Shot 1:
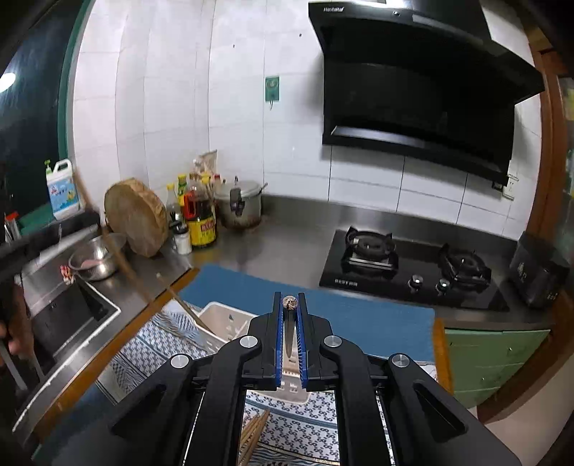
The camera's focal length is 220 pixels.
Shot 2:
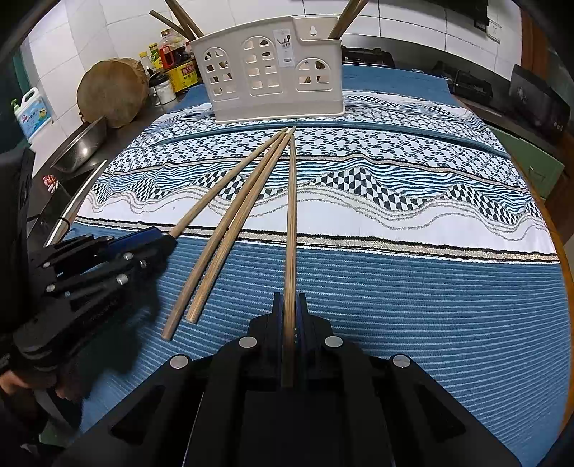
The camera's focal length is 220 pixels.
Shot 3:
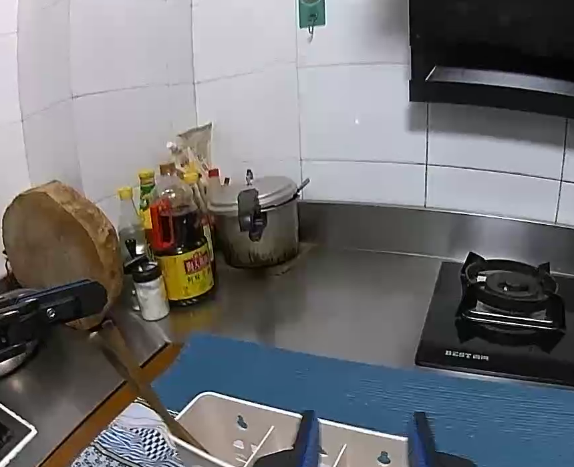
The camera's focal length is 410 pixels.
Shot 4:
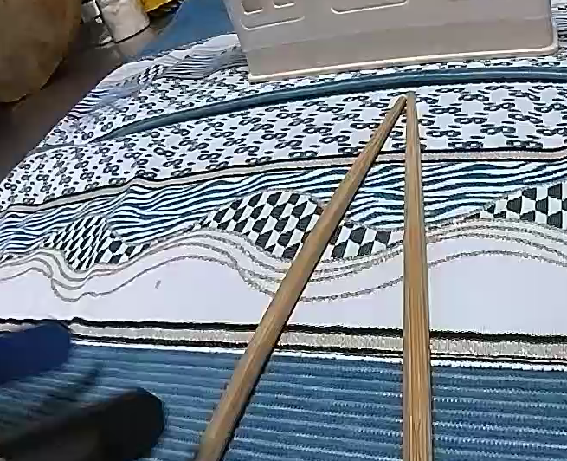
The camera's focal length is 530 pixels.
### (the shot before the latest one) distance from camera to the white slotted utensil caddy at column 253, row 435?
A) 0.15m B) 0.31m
B)

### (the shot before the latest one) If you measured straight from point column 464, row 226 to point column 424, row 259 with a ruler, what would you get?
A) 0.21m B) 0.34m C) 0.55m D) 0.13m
D)

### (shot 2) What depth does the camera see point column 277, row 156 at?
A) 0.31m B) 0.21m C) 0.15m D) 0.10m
B)

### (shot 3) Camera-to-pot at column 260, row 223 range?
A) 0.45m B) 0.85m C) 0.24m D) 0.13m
B)

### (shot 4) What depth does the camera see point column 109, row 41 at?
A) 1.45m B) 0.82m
B)

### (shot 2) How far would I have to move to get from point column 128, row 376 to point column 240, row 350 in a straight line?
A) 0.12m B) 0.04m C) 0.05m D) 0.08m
A)

